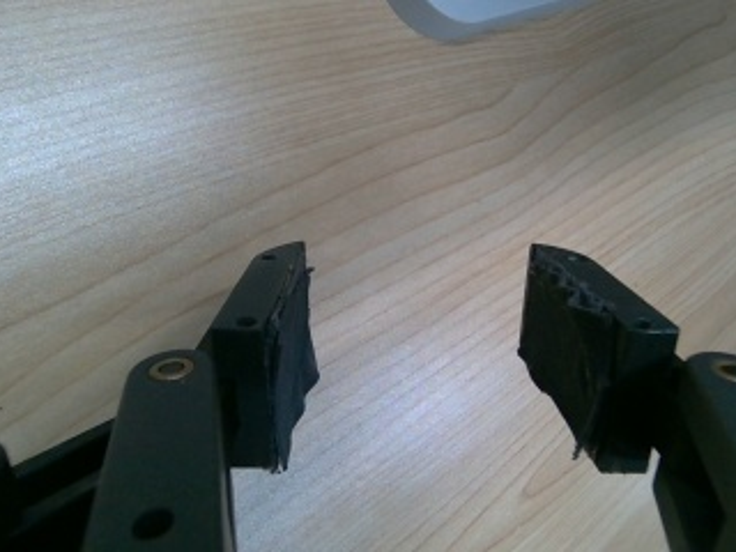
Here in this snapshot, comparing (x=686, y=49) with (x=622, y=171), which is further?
(x=686, y=49)

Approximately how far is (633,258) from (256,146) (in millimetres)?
159

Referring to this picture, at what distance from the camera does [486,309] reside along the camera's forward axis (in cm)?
16.2

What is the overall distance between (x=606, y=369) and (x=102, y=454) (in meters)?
0.074

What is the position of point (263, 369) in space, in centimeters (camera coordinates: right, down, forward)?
(-1.6, 1.4, 7.4)

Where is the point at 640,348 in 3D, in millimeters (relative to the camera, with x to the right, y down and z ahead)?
(39, 10, 72)

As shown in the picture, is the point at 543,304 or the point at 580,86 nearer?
the point at 543,304

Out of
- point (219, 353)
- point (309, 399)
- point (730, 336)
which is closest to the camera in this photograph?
point (219, 353)

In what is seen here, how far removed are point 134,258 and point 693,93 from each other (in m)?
0.242

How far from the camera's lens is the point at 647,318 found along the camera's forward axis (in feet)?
0.244

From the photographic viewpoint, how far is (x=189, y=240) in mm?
115

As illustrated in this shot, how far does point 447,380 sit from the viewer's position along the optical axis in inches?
6.08

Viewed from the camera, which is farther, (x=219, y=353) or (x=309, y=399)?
(x=309, y=399)

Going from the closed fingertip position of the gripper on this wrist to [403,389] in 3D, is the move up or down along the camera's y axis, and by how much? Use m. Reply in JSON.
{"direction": "down", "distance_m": 0.026}

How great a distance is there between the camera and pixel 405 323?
0.480 ft

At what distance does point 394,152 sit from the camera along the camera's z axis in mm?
144

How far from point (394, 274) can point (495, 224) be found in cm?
4.3

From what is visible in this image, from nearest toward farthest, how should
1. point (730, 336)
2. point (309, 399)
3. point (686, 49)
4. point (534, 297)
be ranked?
point (534, 297) → point (309, 399) → point (686, 49) → point (730, 336)

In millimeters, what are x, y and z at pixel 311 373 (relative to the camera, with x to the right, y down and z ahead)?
(-12, 21, 109)

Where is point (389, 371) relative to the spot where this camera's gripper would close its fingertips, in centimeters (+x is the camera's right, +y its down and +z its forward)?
(-0.3, 2.0, 3.0)

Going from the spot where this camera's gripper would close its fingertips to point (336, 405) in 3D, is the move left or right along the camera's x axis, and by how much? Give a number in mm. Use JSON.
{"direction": "left", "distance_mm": 18}

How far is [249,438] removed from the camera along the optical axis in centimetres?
7.8

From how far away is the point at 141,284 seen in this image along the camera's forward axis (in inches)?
4.34

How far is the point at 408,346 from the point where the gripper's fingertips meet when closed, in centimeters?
3.6

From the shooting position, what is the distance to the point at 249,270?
9.2 cm

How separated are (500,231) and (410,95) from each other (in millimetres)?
53

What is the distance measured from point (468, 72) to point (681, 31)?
0.131m
